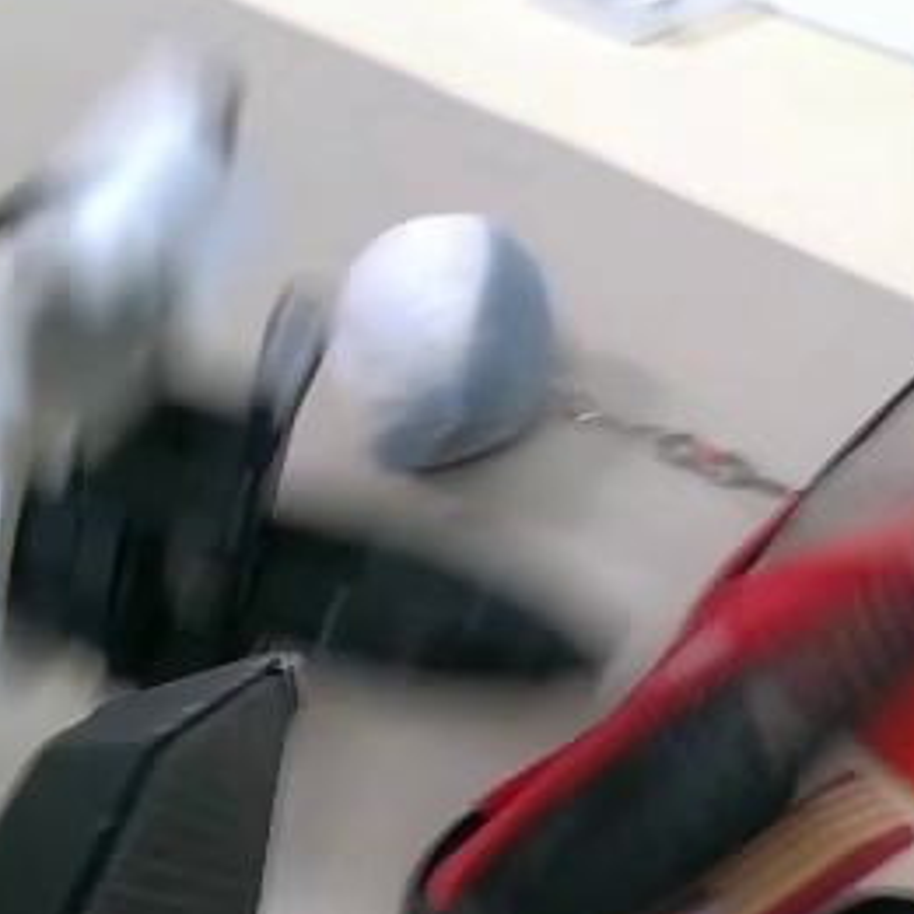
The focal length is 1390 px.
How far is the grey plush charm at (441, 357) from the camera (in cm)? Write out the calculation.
Actual size ≈ 7.1 cm
Opposite edges: (441, 215), (441, 464)
Size in the image = 464 - 215 = 249 px
Distance = focal length × actual size / size in the image = 1390 × 7.1 / 249 = 39.6 cm
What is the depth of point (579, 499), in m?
0.408
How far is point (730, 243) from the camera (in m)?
0.532
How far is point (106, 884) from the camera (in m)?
0.069
